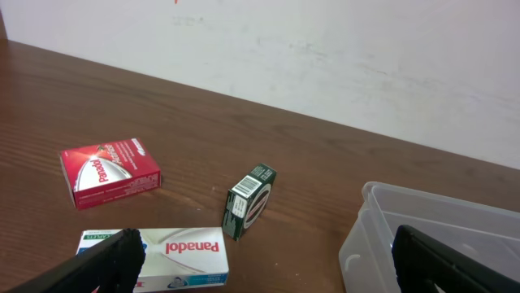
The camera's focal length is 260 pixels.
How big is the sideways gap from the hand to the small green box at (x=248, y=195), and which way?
Left 13 millimetres

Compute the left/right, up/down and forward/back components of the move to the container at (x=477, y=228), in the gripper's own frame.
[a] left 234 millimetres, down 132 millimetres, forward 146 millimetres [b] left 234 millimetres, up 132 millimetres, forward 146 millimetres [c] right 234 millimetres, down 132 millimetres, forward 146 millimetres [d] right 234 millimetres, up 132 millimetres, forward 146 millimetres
c

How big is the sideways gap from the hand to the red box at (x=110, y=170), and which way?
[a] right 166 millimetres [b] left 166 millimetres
b

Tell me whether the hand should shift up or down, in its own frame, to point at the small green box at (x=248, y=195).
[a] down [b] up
a

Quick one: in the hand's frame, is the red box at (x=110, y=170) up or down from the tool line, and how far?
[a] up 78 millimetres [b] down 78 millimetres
b

